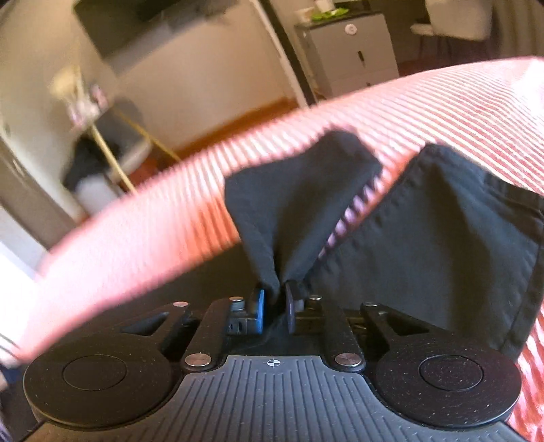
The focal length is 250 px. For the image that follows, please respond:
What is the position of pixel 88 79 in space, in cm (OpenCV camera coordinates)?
(-128.5, -102.3, 117.6)

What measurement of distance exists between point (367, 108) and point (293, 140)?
11.0cm

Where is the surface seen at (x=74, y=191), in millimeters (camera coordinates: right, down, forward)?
(-1474, -266, 1439)

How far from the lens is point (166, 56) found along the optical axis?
128.3 centimetres

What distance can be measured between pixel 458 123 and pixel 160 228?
15.39 inches

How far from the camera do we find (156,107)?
1509mm

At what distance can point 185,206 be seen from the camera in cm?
31.9

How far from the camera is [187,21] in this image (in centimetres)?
114.1

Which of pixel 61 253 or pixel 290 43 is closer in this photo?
pixel 61 253

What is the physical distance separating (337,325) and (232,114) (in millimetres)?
1810

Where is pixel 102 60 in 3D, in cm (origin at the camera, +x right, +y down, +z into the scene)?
(-117.6, -114.4, 116.0)

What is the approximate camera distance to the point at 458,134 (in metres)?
0.208

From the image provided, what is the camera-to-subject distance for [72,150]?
1564 millimetres

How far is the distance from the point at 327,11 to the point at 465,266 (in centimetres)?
152.9

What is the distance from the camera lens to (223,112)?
1629 mm

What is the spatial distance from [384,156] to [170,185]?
0.313 metres

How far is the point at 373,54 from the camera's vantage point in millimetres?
1020

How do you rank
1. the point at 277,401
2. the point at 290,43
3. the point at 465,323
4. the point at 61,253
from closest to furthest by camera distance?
the point at 277,401 → the point at 465,323 → the point at 61,253 → the point at 290,43

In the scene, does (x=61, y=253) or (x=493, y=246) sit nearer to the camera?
(x=493, y=246)

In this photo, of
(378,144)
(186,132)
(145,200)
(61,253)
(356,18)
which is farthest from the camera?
(186,132)

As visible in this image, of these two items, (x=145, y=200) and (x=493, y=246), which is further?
(x=145, y=200)

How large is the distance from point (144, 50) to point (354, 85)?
1.342 m

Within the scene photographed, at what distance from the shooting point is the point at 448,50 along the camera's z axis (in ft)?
2.880
